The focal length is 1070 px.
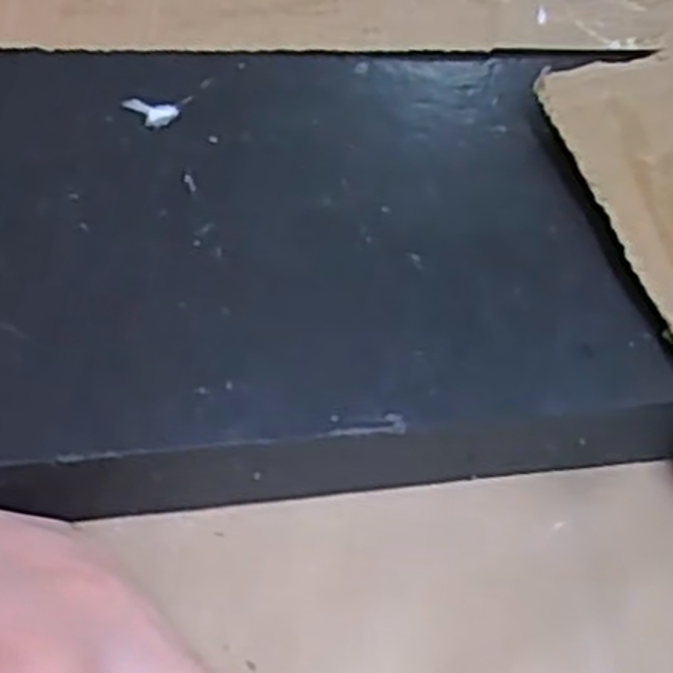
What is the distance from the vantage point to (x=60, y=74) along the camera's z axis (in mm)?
291

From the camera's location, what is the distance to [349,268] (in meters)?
0.259

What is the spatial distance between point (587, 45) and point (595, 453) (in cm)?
11.7

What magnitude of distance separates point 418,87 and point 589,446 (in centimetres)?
10.7

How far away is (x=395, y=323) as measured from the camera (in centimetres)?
25.0

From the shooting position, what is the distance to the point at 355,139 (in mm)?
280

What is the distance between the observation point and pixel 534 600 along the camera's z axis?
243mm

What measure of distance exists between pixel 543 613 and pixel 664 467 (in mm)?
46

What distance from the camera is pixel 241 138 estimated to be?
282 mm

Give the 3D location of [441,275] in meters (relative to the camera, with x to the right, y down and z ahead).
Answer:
(0.025, -0.015, 0.258)

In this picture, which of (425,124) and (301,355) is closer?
(301,355)

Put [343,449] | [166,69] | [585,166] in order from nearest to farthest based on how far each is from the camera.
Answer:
1. [343,449]
2. [585,166]
3. [166,69]

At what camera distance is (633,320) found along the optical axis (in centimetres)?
25.3

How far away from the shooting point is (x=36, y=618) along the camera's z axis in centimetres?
17.8

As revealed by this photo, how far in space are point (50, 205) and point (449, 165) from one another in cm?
10.2

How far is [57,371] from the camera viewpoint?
0.786 feet

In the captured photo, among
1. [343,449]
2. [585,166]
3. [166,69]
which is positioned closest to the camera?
[343,449]

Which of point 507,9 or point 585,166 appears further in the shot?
point 507,9

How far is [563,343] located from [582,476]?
33 millimetres

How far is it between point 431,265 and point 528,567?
72 mm

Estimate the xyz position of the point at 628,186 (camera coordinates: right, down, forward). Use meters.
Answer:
(0.070, -0.036, 0.262)

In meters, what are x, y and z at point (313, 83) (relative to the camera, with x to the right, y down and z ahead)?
(-0.006, -0.070, 0.291)

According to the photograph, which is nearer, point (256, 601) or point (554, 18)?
point (256, 601)
